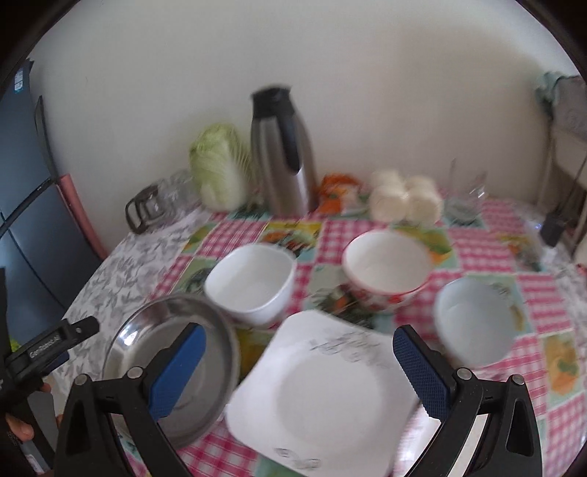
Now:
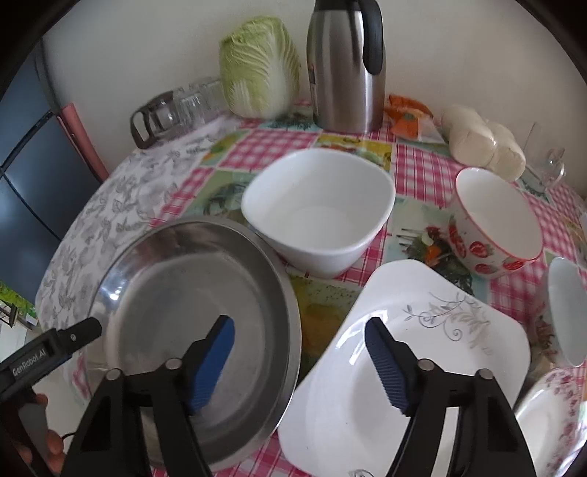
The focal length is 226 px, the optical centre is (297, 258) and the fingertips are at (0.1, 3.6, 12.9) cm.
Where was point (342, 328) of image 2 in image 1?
[264, 357]
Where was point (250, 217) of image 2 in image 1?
[210, 294]
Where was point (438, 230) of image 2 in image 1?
[347, 286]
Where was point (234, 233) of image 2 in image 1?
[203, 303]
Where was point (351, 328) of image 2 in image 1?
[270, 355]
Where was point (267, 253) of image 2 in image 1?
[223, 315]
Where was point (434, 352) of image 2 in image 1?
[338, 371]
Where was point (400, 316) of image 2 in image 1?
[306, 348]
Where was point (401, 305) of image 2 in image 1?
[305, 341]
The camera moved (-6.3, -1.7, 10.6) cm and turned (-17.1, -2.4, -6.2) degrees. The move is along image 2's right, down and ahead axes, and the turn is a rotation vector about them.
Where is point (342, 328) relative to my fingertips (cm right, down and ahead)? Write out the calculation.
In image 1: (264, 357)
Lens distortion: too large to triangulate
Depth by eye ≈ 14.1 cm
Right of the camera ≈ 2.9 cm
Down from the camera ≈ 4.6 cm
Offset = (right, down, depth) − fingertips = (2.9, 4.6, 14.1) − (0.1, 3.6, 12.9) = (2.8, 1.0, 1.2) cm
If I closed now, would that point be between the fingertips? maybe
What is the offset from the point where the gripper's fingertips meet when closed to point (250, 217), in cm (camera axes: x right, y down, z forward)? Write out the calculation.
In image 1: (210, 294)
Lens distortion: too large to triangulate
Depth by eye ≈ 15.5 cm
Right of the camera = (x − centre x) × depth / focal length = (250 − 297) × 15.5 / 226 = -3.2 cm
Down from the camera = (y − centre y) × depth / focal length = (217 − 258) × 15.5 / 226 = -2.8 cm
Offset = (right, down, depth) − fingertips = (-3.2, -2.8, 15.5) − (0.1, 3.6, 12.9) = (-3.3, -6.4, 2.6) cm
If I closed now, would that point be between the fingertips? no
